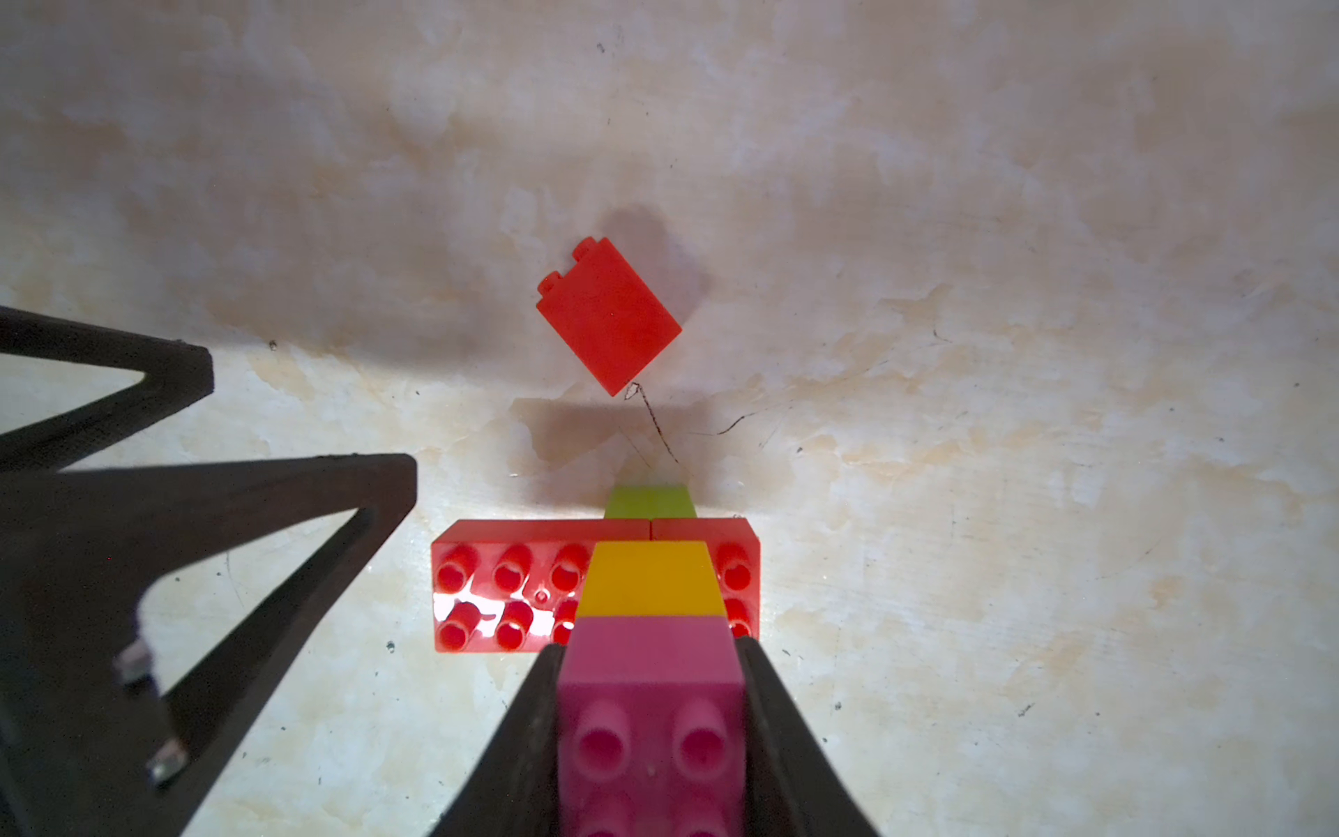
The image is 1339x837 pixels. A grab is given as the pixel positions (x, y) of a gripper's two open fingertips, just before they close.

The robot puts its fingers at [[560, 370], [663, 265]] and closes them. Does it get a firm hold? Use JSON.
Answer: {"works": true}

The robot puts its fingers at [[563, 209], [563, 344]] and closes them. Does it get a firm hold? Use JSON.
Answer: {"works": false, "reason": "finger_hits_object"}

